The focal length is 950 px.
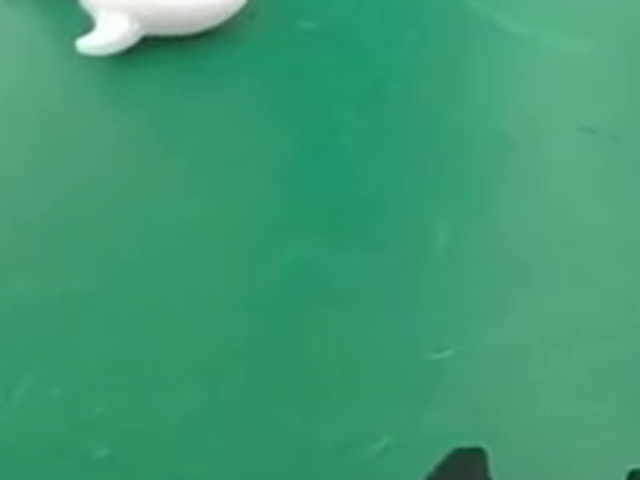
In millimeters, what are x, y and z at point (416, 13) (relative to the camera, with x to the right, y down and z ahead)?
(15, -34, 147)

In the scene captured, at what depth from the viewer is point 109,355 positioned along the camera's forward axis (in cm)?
12.2

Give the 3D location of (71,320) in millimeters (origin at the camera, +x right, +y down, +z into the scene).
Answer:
(-30, 10, 125)

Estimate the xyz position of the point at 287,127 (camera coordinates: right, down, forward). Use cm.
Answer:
(-0.4, -1.5, 13.8)

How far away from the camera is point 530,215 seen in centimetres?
12.6

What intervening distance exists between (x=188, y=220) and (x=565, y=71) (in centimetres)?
5.8

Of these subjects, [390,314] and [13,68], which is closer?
[390,314]

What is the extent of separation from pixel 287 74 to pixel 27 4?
42mm

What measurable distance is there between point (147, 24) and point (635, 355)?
83 mm

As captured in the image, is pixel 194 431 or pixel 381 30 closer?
pixel 194 431

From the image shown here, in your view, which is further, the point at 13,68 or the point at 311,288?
the point at 13,68

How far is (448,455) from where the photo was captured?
103 millimetres

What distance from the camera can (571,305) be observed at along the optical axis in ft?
0.386

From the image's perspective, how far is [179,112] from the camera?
0.463 feet

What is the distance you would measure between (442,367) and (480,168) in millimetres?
30

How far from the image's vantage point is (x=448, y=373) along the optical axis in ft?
0.378

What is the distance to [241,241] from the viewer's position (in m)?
0.129

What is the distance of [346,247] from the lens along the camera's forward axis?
12.6cm

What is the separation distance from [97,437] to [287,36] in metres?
0.065

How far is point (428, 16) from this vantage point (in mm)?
146
